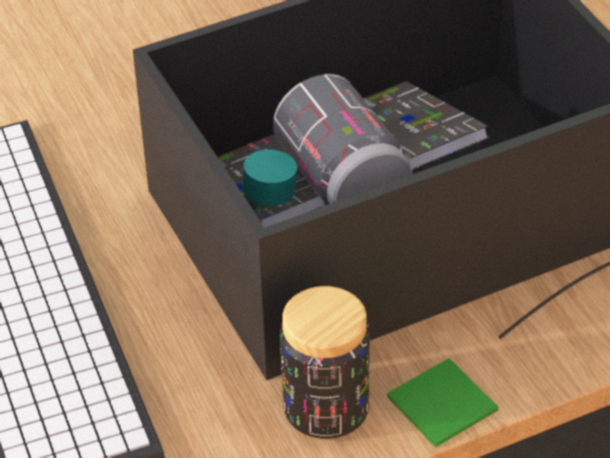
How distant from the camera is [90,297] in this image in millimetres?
1603

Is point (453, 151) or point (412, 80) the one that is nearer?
point (453, 151)

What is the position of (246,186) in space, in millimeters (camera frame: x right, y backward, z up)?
(-49, -1533, 35)

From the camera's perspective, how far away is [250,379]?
155.1 cm

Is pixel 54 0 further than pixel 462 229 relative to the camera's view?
Yes

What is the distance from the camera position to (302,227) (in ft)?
4.736

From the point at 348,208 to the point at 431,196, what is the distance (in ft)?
0.256

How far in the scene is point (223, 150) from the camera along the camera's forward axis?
5.619 feet

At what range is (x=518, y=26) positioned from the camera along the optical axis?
1740 mm

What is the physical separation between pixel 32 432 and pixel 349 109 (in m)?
0.373

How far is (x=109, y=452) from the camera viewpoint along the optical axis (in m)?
1.477

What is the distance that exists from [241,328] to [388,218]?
175 mm

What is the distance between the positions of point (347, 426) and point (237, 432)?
0.092 m

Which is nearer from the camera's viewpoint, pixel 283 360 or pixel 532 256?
pixel 283 360

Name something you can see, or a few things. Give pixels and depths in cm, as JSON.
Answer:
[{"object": "tile", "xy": [442, 402], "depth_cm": 152.2}, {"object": "cylinder", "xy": [269, 177], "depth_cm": 152.1}]

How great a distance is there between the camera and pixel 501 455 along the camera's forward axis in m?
2.492

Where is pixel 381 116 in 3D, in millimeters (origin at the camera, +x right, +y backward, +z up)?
(69, -1652, 101)

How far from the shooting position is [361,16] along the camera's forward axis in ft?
5.517
